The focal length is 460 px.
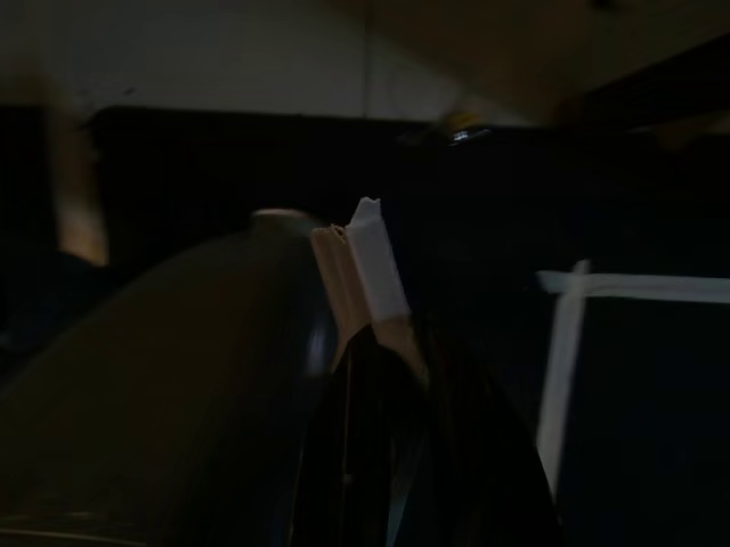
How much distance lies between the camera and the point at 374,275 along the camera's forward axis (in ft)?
0.31

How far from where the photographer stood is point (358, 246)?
9.5cm

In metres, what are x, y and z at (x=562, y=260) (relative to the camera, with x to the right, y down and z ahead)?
(0.262, -0.010, 0.601)

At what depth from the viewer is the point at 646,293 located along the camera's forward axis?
603 millimetres

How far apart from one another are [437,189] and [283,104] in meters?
0.23

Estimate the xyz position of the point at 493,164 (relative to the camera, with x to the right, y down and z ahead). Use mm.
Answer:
(167, -133, 590)

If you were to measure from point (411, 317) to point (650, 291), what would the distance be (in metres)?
0.63

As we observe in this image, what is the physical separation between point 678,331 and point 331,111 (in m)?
0.54

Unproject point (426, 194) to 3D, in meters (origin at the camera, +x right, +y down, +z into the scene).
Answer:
(0.082, -0.096, 0.596)

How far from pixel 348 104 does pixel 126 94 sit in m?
0.29

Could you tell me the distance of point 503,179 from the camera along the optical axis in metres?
0.59

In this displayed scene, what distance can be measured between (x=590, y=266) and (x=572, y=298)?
0.156 feet

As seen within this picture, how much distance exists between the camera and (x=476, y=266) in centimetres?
60.5

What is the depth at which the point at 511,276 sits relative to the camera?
60.6 cm

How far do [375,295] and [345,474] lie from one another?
0.04 m

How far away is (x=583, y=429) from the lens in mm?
628

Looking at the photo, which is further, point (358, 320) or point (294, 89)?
point (294, 89)

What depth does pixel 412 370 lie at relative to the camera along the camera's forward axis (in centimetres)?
8.7

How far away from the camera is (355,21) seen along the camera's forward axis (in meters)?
0.59

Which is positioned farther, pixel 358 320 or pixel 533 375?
pixel 533 375

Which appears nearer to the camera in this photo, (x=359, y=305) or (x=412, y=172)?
(x=359, y=305)
